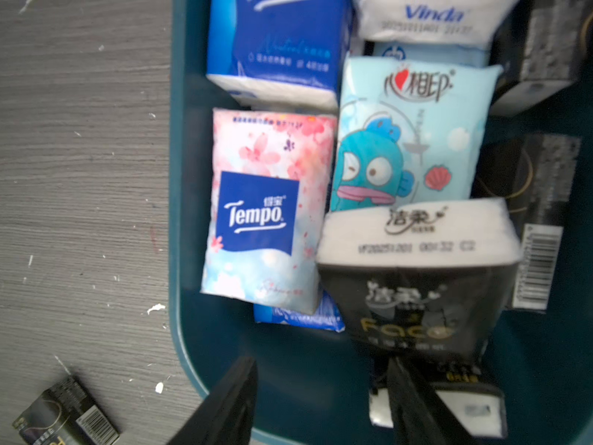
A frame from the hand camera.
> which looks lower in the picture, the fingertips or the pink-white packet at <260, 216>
the fingertips
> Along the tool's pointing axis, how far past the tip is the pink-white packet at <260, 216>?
25 millimeters
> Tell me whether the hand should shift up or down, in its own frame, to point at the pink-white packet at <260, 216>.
up
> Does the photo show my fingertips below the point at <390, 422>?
no
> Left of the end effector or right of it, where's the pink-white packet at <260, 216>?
left
